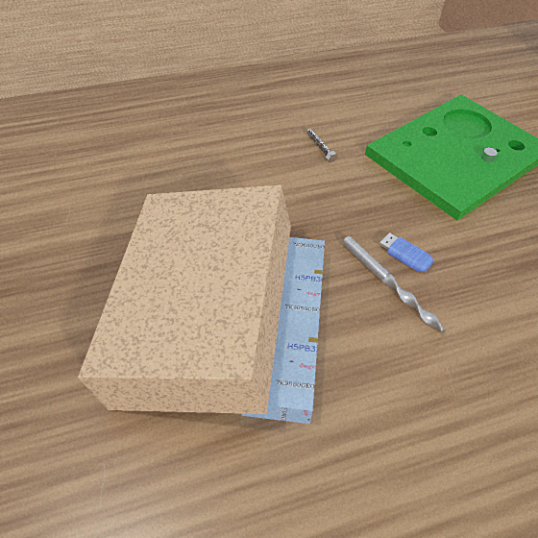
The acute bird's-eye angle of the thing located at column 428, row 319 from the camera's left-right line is 55°.
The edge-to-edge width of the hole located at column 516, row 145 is 1.5 centimeters.
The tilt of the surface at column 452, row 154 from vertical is 90°.
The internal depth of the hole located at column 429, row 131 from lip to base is 0.5 centimeters.
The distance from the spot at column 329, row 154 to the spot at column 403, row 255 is 13.0 centimeters.
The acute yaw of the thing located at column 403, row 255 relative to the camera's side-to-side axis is 41°.
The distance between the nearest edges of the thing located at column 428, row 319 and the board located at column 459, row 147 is 8.9 centimeters.
